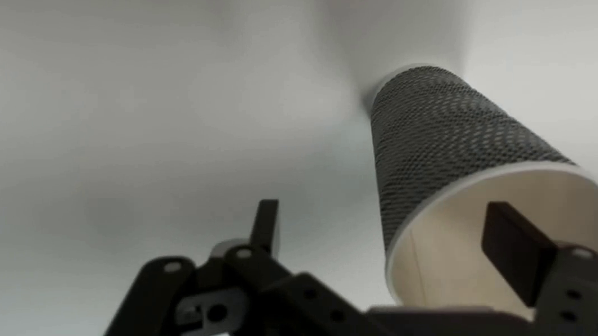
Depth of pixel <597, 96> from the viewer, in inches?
10.3
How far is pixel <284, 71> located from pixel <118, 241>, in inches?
7.7
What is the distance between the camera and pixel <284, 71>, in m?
0.251
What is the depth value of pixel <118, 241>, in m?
0.331
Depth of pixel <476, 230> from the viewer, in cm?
19.5
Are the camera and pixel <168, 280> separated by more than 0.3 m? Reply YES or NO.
NO.
